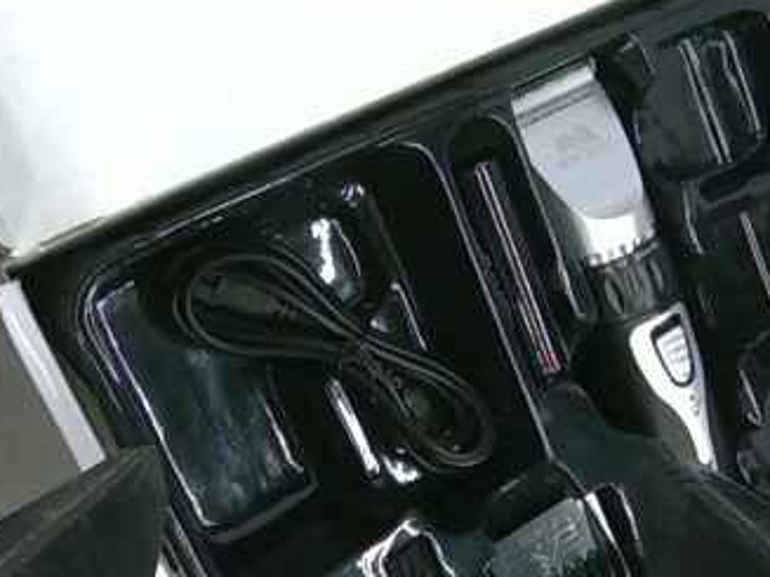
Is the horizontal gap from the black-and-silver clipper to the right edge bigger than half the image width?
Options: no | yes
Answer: no
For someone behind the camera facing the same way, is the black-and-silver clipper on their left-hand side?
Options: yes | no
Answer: no
